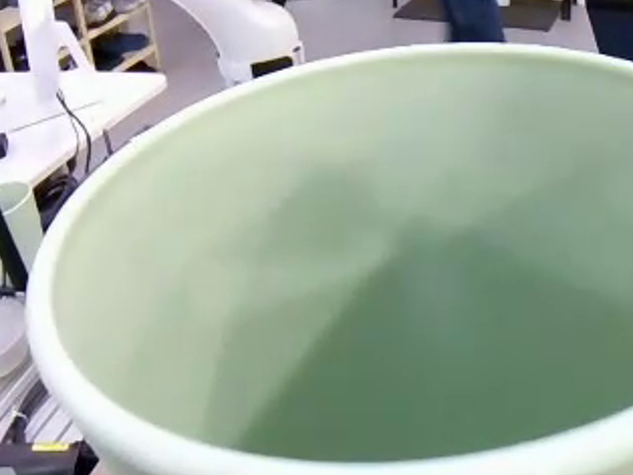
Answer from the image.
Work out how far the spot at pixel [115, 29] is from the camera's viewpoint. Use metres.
3.583 metres, roughly.

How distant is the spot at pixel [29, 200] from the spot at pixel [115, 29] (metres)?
Approximately 3.026 metres.

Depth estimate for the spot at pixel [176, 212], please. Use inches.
Roughly 4.1 inches.

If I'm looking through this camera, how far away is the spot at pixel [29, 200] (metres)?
Around 0.823 metres.

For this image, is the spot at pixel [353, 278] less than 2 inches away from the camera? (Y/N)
N

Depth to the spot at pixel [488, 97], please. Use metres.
The camera is 0.109 metres from the spot at pixel [488, 97].

